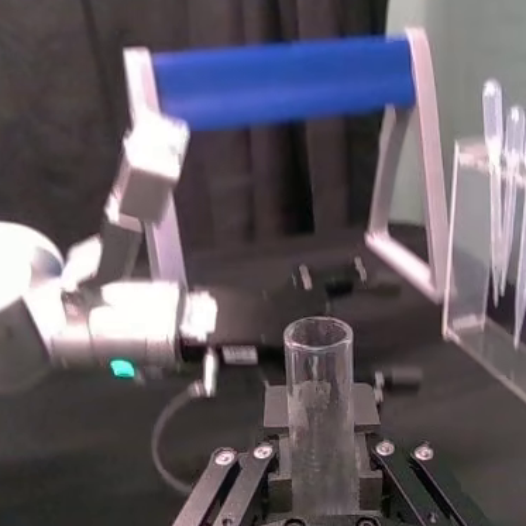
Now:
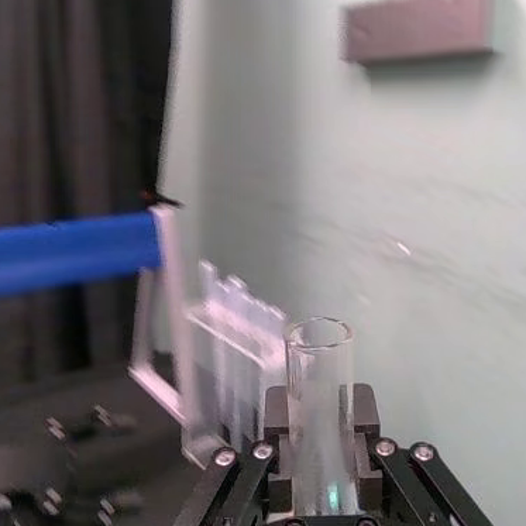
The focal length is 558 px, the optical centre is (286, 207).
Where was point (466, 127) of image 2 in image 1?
out of view
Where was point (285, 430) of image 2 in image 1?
on the gripper
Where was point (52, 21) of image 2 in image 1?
out of view
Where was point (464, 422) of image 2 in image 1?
out of view
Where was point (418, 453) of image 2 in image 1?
on the gripper
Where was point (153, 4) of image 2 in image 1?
out of view
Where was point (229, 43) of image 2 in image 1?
out of view
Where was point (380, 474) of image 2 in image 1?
on the gripper
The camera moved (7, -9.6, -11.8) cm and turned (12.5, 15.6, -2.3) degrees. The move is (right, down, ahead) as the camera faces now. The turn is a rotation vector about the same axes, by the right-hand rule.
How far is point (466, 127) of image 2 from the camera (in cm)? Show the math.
In image 1: out of view, so can't triangulate
Estimated depth ≈ 81.7 cm
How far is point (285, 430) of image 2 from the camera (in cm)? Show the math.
In image 1: it moves with the camera, so can't triangulate
Estimated depth ≈ 15.1 cm
